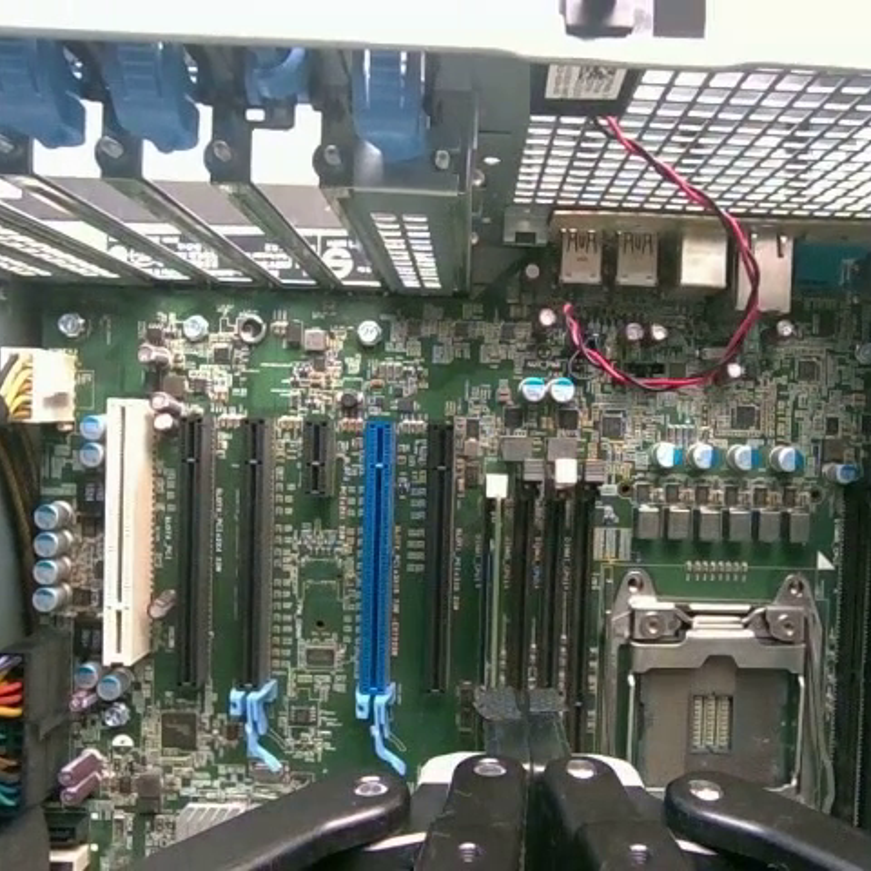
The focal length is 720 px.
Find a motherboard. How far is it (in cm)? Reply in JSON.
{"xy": [420, 518], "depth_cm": 24.4}
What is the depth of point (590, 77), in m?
0.103
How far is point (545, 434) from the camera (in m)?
0.245
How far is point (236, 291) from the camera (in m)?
0.242
